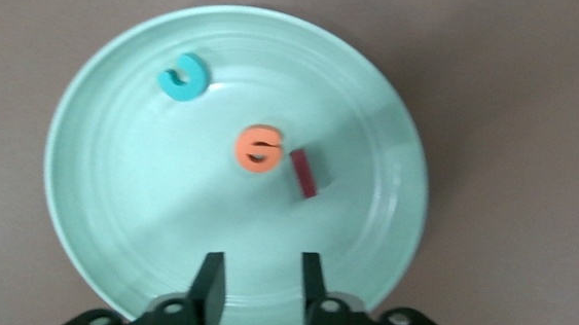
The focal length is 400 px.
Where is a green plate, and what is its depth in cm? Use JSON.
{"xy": [110, 233], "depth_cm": 22.6}
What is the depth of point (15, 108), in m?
0.221
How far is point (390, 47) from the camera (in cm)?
20.7
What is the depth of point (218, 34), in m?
0.194
